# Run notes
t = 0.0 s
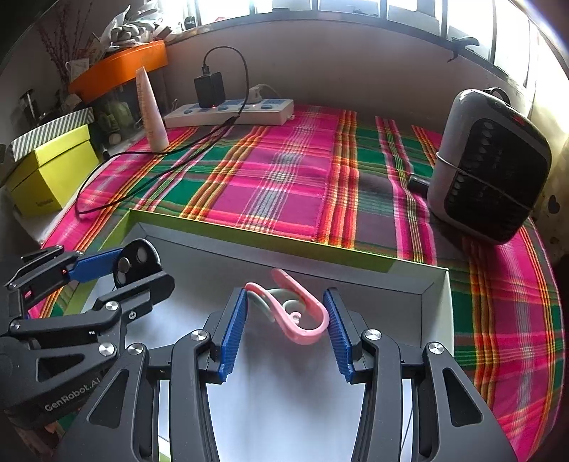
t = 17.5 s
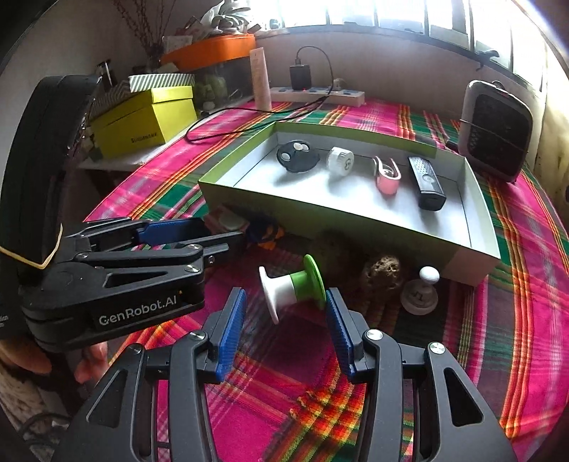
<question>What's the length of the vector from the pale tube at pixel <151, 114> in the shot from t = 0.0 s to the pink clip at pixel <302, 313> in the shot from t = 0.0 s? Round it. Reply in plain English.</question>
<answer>The pale tube at pixel <151, 114> in the shot from t = 0.0 s and the pink clip at pixel <302, 313> in the shot from t = 0.0 s sit about 33 cm from each other.</answer>
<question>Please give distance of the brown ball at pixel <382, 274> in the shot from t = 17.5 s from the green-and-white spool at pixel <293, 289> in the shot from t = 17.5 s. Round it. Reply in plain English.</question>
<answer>The straight-line distance between the brown ball at pixel <382, 274> in the shot from t = 17.5 s and the green-and-white spool at pixel <293, 289> in the shot from t = 17.5 s is 5 cm.</answer>
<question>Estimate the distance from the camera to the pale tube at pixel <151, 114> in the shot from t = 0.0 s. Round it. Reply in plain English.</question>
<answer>The pale tube at pixel <151, 114> in the shot from t = 0.0 s has a depth from the camera of 24 cm.</answer>
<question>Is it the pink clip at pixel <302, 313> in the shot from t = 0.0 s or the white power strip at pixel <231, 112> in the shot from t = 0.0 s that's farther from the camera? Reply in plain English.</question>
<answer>When the pink clip at pixel <302, 313> in the shot from t = 0.0 s and the white power strip at pixel <231, 112> in the shot from t = 0.0 s are compared by camera distance, the farther is the white power strip.</answer>
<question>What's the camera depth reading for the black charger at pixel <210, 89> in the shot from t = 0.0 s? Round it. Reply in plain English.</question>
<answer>The camera sees the black charger at pixel <210, 89> in the shot from t = 0.0 s at a depth of 31 cm.</answer>
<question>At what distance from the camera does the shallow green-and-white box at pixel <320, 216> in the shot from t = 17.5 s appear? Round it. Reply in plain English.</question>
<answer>The shallow green-and-white box at pixel <320, 216> in the shot from t = 17.5 s appears at a camera distance of 14 cm.</answer>
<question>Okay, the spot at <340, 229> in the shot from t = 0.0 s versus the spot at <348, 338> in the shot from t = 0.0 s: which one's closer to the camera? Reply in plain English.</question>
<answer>When the spot at <340, 229> in the shot from t = 0.0 s and the spot at <348, 338> in the shot from t = 0.0 s are compared by distance to the camera, the closer is the spot at <348, 338> in the shot from t = 0.0 s.</answer>
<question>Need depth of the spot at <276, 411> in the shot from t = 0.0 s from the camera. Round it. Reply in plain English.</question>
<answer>Measured from the camera, the spot at <276, 411> in the shot from t = 0.0 s is 9 cm away.</answer>
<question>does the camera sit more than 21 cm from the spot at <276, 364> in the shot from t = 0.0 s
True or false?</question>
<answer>False</answer>
